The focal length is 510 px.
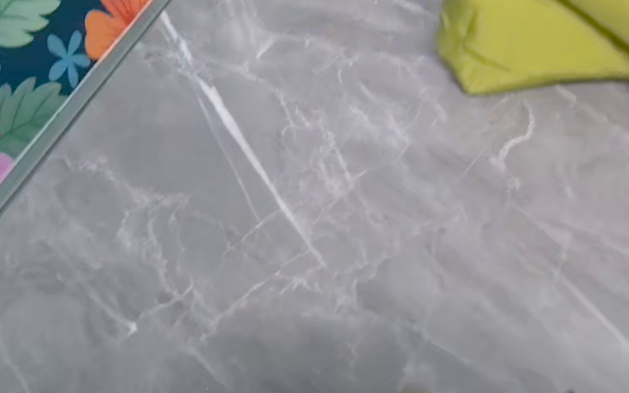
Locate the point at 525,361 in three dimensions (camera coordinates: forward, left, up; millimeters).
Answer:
(157, -67, -48)

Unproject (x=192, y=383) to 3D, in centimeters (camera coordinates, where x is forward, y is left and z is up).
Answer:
(17.7, 3.8, -5.6)

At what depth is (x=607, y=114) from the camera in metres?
0.207

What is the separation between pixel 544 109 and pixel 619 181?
0.047 meters

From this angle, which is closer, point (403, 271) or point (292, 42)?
point (403, 271)

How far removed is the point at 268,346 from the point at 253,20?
189mm

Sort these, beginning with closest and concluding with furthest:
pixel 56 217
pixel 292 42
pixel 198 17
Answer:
1. pixel 56 217
2. pixel 292 42
3. pixel 198 17

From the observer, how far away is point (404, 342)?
0.553 ft

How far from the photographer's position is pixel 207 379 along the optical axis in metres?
0.176

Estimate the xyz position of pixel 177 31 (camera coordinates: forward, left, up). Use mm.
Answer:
(305, 79, 92)

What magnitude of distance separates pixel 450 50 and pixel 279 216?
0.108 meters

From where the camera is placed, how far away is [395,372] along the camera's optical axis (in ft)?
0.538

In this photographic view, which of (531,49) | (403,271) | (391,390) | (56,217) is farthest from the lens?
(56,217)

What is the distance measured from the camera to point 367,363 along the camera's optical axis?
16.8 centimetres

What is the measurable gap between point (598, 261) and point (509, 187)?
4.2cm

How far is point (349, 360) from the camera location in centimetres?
17.0

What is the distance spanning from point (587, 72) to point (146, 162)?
203mm

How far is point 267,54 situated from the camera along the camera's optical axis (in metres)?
0.277

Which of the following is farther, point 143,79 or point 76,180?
point 143,79

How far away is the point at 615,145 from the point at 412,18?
0.129 meters

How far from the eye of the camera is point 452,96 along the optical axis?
232 millimetres

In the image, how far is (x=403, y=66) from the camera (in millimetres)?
251

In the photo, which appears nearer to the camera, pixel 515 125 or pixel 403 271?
pixel 403 271
